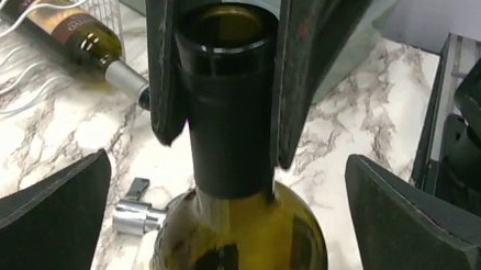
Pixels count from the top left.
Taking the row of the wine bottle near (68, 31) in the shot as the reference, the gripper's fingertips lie below it.
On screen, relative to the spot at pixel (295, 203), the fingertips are higher.
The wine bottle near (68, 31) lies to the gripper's left.
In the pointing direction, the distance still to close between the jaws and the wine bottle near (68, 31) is 302 millimeters.
